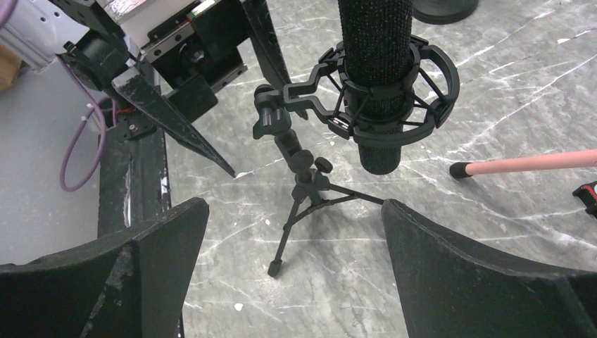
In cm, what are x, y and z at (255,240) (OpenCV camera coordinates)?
(-6.2, 9.4, 39.5)

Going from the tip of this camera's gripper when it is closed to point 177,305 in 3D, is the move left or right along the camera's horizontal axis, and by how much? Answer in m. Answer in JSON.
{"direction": "left", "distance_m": 0.043}

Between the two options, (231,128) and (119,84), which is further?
(231,128)

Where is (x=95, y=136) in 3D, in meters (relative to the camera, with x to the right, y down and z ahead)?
(-0.387, -0.058, 0.562)

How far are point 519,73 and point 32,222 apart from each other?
2.569 feet

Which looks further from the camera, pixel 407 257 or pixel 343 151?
pixel 343 151

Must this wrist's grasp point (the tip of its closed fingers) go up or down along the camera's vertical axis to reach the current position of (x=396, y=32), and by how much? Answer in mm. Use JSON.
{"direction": "up", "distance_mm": 92}

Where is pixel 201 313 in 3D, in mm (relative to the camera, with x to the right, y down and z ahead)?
(-124, 176, 367)

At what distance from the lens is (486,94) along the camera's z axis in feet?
1.371

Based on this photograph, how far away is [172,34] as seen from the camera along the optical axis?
236mm

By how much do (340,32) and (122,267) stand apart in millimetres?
548

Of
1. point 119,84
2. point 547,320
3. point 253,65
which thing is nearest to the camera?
point 547,320

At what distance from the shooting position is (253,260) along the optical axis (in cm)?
38.3

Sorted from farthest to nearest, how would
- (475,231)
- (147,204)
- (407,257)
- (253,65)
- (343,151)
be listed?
(253,65)
(147,204)
(343,151)
(475,231)
(407,257)

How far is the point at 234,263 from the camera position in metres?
0.388

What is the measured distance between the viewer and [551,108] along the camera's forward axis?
15.22 inches

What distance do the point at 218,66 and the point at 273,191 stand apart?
0.610 ft

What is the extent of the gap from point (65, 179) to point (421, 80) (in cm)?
61.4

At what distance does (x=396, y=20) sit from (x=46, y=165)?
0.663 m

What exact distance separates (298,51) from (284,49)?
2.9 centimetres

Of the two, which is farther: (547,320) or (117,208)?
(117,208)

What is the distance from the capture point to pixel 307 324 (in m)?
0.335

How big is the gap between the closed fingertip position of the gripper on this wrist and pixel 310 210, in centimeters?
22.5

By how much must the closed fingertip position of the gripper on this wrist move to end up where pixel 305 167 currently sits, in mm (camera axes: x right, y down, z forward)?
(7, -19, 127)

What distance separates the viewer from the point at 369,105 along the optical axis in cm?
19.5

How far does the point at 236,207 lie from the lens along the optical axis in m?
0.425

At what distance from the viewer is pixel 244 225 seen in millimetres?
410
